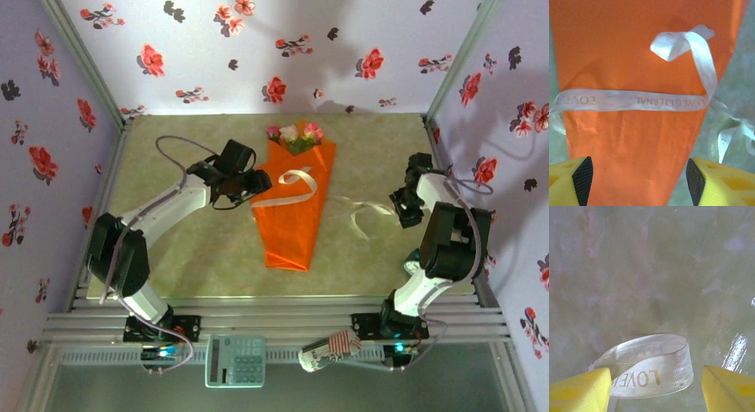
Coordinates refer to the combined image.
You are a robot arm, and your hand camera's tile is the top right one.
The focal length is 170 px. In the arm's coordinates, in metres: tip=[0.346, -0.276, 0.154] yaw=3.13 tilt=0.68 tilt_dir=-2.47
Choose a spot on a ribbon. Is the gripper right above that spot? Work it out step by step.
Ribbon: pixel (629, 99)
Going straight down, the gripper lands at: (585, 118)
Gap right in the picture ≈ 0.056 m
Gap up in the picture ≈ 0.021 m
Picture right, in the arm's axes = (cos(yaw), sin(yaw)) = (cos(3.13), sin(3.13)) = (-1.000, 0.012)
Picture up, in the arm's axes = (-sin(yaw), cos(yaw)) = (-0.012, -1.000)
Move = gap right · picture right + gap up · picture up = 0.056 · (-1.000, 0.012) + 0.021 · (-0.012, -1.000) = (-0.056, -0.020) m
Target = tip + move = (0.346, -0.276) + (-0.056, -0.020) = (0.290, -0.296) m
Length of the move = √((-0.056)² + (-0.020)²) = 0.059 m
Lined up (within 0.02 m)? 0.059 ≥ 0.02, so no
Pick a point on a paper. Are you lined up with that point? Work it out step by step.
Paper: pixel (629, 47)
Going straight down, the gripper lands at: (585, 118)
Gap right in the picture ≈ 0.059 m
Gap up in the picture ≈ 0.088 m
Picture right, in the arm's axes = (cos(yaw), sin(yaw)) = (cos(3.13), sin(3.13)) = (-1.000, 0.012)
Picture up, in the arm's axes = (-sin(yaw), cos(yaw)) = (-0.012, -1.000)
Move = gap right · picture right + gap up · picture up = 0.059 · (-1.000, 0.012) + 0.088 · (-0.012, -1.000) = (-0.060, -0.087) m
Target = tip + move = (0.346, -0.276) + (-0.060, -0.087) = (0.286, -0.363) m
Length of the move = √((-0.060)² + (-0.087)²) = 0.106 m
Lined up (within 0.02 m)? 0.106 ≥ 0.02, so no
